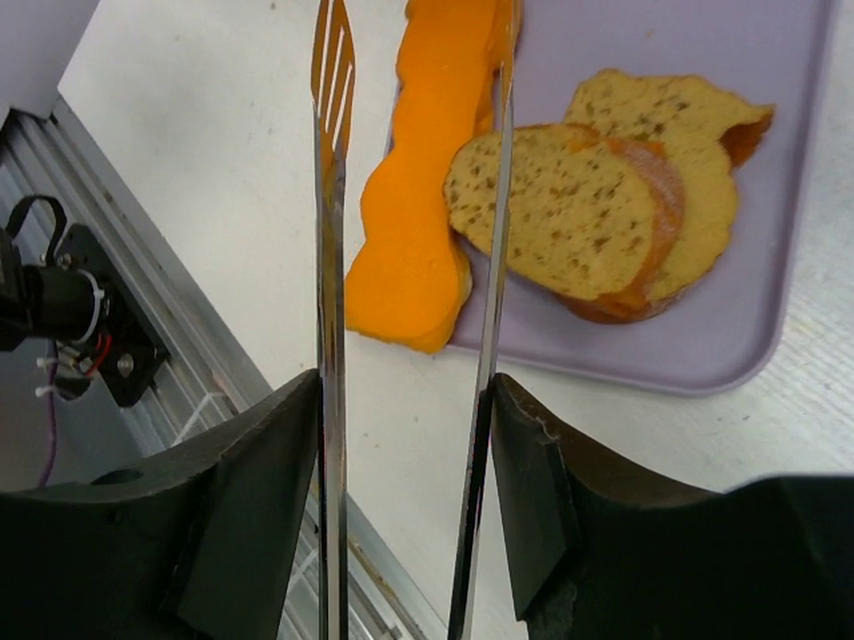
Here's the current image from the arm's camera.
The lateral shift required before the jaws line up with the tray at x=761, y=50 is 6.3 inches to the right.
Measured at the fingertips, my distance to the long orange loaf at x=407, y=279 is 5.6 inches.
In this image, the depth of the tray at x=761, y=50 is roughly 9.5 inches.
